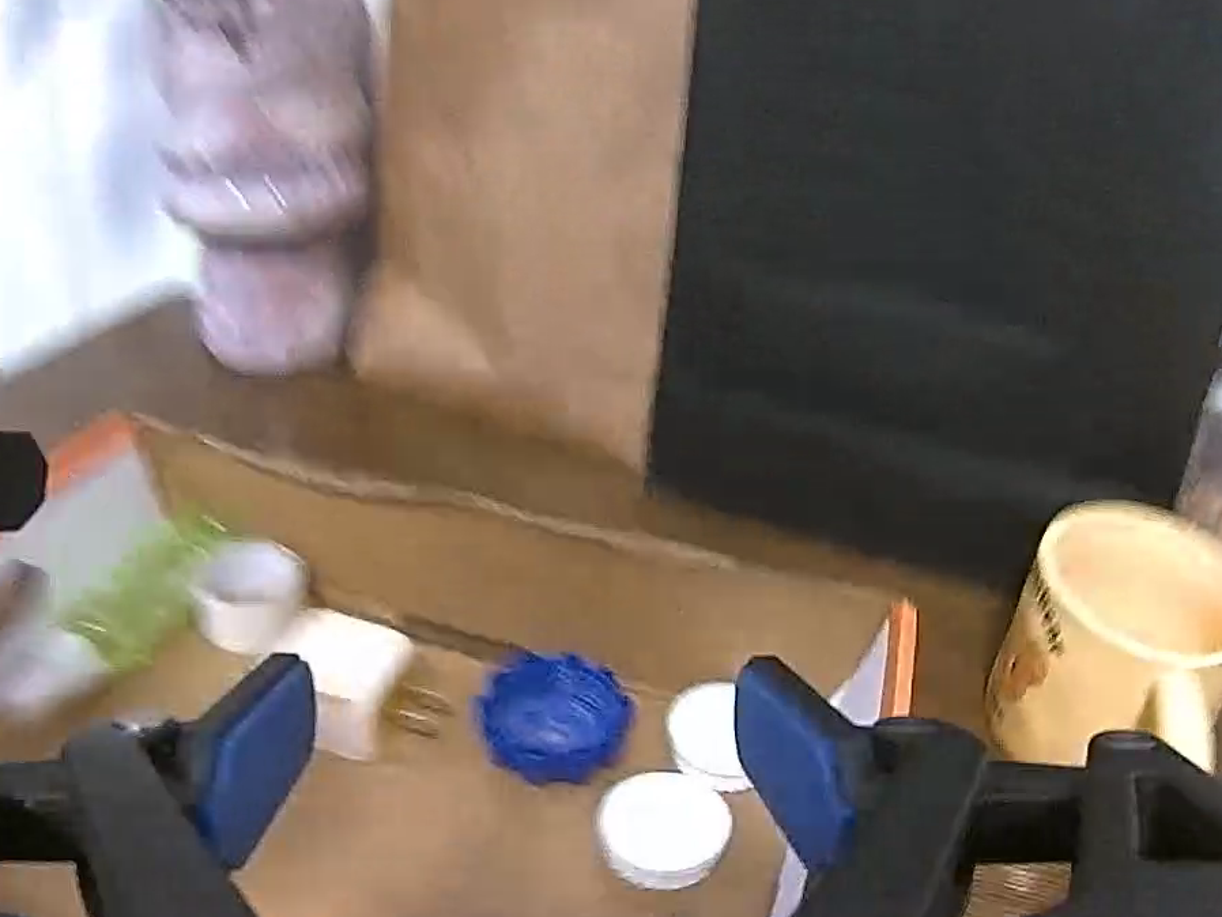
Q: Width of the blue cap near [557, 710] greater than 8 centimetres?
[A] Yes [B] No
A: [B] No
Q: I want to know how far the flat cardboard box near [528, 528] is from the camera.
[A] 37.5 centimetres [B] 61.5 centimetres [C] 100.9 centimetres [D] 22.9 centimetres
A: [A] 37.5 centimetres
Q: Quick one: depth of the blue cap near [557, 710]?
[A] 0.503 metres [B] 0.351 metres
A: [B] 0.351 metres
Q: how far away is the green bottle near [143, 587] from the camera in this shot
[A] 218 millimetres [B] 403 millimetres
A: [B] 403 millimetres
